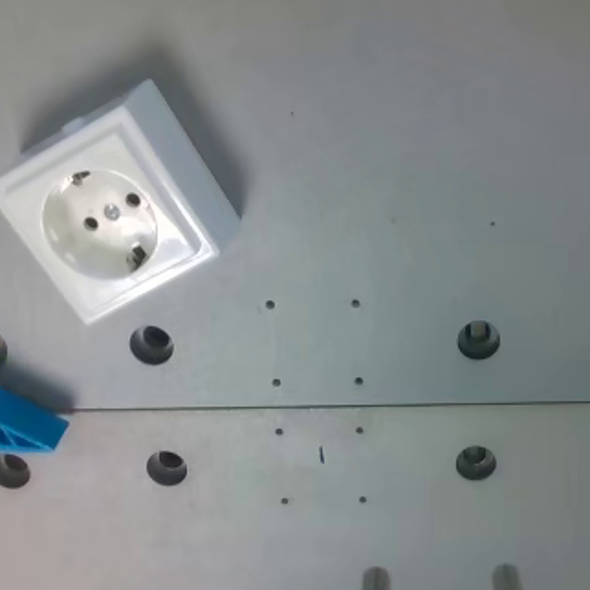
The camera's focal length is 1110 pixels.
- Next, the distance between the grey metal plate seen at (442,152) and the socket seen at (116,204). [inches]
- 4.9 inches
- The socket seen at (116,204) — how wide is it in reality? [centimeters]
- 7.1 centimeters
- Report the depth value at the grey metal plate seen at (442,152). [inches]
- 17.2 inches
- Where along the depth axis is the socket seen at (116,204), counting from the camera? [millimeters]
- 410 millimeters
